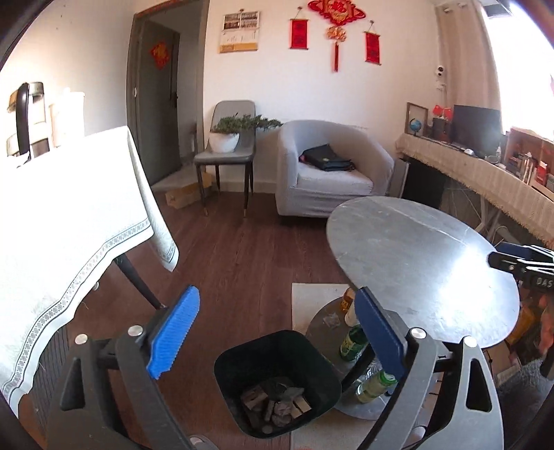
What is the depth value of the spot at pixel <202, 301> (centimeters)? Leave out the unit. 84.2
Ranking the spot at pixel <359, 175> and the spot at pixel <185, 211> by distance from the camera, which comes out farther? spot at pixel <185, 211>
From this vantage point, how far off is the chair at <244, 158> (centimeters)? Leave out the unit. Not visible? Then just say "can't see it". 129.1
Going by depth from the camera, is the spot at pixel <336, 85> the nearer one relative to the round table at <416, 249>? (yes/no)
Not visible? Then just say "can't see it". No
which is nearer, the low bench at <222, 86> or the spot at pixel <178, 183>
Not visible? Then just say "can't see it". can't see it
Guess how far the armchair at <329, 182> is from the lens. (in centimeters) Leave out the unit. Not visible? Then just say "can't see it". 116.9
